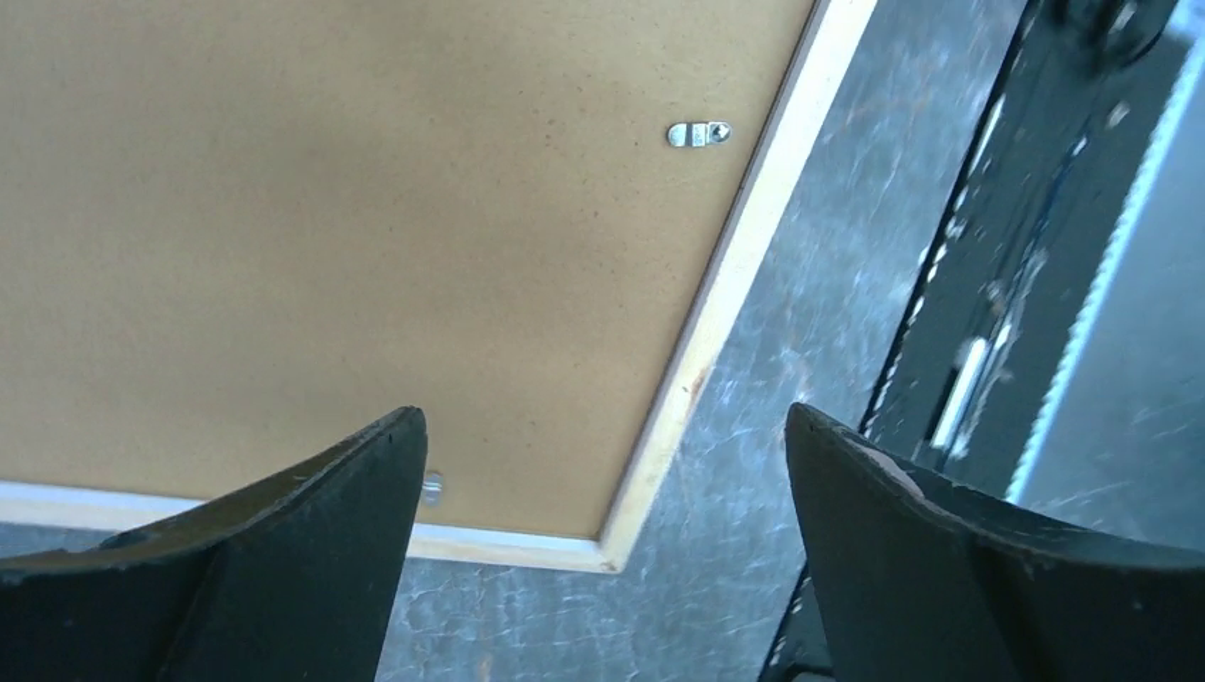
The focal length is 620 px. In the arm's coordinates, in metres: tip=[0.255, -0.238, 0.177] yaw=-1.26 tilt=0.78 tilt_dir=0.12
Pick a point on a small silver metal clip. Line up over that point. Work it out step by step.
Small silver metal clip: pixel (705, 134)
Where the gripper would land: (557, 358)
Offset right in the image: about 0.049 m
Offset up in the image: about 0.083 m
Image right, in the arm's axes = (cos(yaw), sin(yaw)) = (cos(-1.26), sin(-1.26)) = (0.306, -0.952)
Image up, in the arm's axes = (-sin(yaw), cos(yaw)) = (0.952, 0.306)
Move = offset right * image right + offset up * image up = 0.049 * (0.306, -0.952) + 0.083 * (0.952, 0.306) = (0.094, -0.021) m
New position = tip + move = (0.255, -0.238) + (0.094, -0.021) = (0.349, -0.259) m
Length of the move = sqrt(0.094^2 + (-0.021)^2) = 0.096 m
Already lined up (within 0.02 m)? 0.096 >= 0.02, so no
